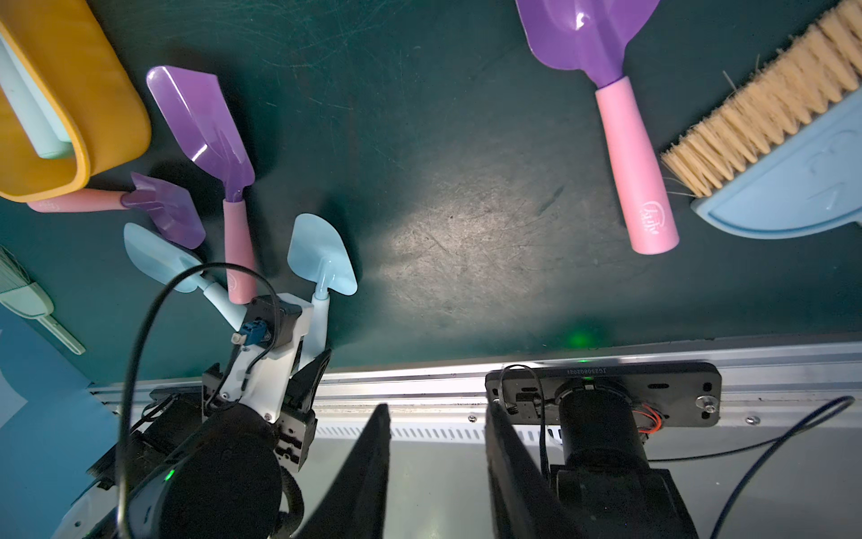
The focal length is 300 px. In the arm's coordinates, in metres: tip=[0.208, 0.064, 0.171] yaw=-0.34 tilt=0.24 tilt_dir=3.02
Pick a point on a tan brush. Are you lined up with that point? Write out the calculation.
Tan brush: pixel (769, 153)
Going straight down, the gripper lands at: (483, 214)
Error right in the picture ≈ 0.160 m
Error up in the picture ≈ 0.054 m
Picture right, in the arm's axes = (cos(yaw), sin(yaw)) = (cos(-0.34), sin(-0.34)) = (0.943, -0.333)
Picture up, in the arm's axes = (-sin(yaw), cos(yaw)) = (0.333, 0.943)
Move = error right × picture right + error up × picture up = 0.160 × (0.943, -0.333) + 0.054 × (0.333, 0.943) = (0.169, -0.002) m
Target = tip + move = (0.208, 0.064) + (0.169, -0.002) = (0.377, 0.062) m
Length of the move = √(0.169² + (-0.002)²) = 0.169 m
Lined up (within 0.02 m)? 0.169 ≥ 0.02, so no
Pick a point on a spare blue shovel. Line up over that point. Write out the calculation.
Spare blue shovel: pixel (153, 256)
Going straight down, the gripper lands at: (483, 214)
Error right in the picture ≈ -0.361 m
Error up in the picture ≈ -0.080 m
Picture right, in the arm's axes = (cos(yaw), sin(yaw)) = (cos(-0.34), sin(-0.34)) = (0.943, -0.333)
Picture up, in the arm's axes = (-sin(yaw), cos(yaw)) = (0.333, 0.943)
Move = error right × picture right + error up × picture up = -0.361 × (0.943, -0.333) + (-0.080) × (0.333, 0.943) = (-0.367, 0.045) m
Target = tip + move = (0.208, 0.064) + (-0.367, 0.045) = (-0.159, 0.109) m
Length of the move = √((-0.367)² + 0.045²) = 0.370 m
Lined up before moving (within 0.02 m)? 0.370 ≥ 0.02, so no
